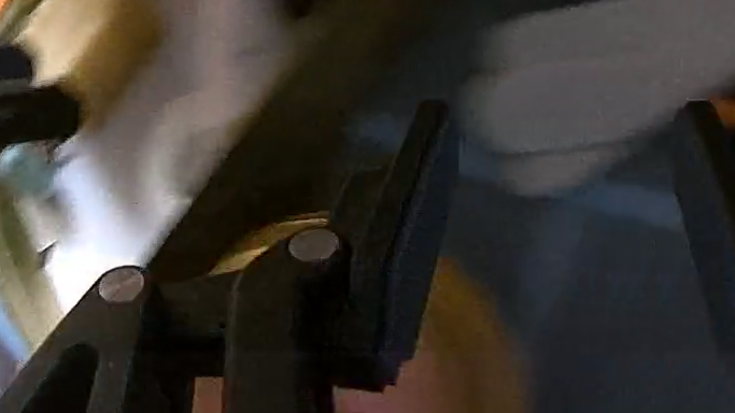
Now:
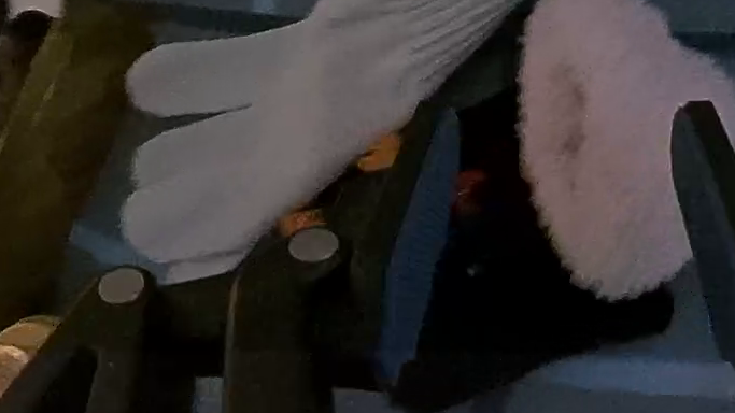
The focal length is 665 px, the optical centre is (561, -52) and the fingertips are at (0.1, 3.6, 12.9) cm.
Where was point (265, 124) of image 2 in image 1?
[689, 9]
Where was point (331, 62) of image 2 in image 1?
out of view
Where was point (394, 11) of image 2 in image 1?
out of view
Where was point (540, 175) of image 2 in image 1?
out of view
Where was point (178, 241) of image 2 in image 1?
[555, 128]
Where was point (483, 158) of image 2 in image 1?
out of view
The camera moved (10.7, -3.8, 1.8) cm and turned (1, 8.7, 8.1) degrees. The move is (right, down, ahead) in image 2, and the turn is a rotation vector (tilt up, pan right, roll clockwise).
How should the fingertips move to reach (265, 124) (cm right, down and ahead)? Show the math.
In image 1: (689, 9)
Lens distortion: too large to triangulate
Depth by eye ≈ 19.5 cm
Right of the camera ≈ -9.6 cm
Down from the camera ≈ 5.7 cm
From the fingertips = (right, down, depth) - fingertips = (-9.6, 5.7, 19.5) - (0.1, 3.6, 12.9) = (-9.7, 2.1, 6.6) cm
Between the fingers? no
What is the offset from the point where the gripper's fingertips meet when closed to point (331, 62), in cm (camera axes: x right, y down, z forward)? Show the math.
In image 1: out of view, so can't triangulate
Depth by eye ≈ 18.6 cm
Right of the camera ≈ -6.8 cm
Down from the camera ≈ 3.4 cm
From the fingertips = (right, down, depth) - fingertips = (-6.8, 3.4, 18.6) - (0.1, 3.6, 12.9) = (-6.9, -0.2, 5.7) cm
Between the fingers? no
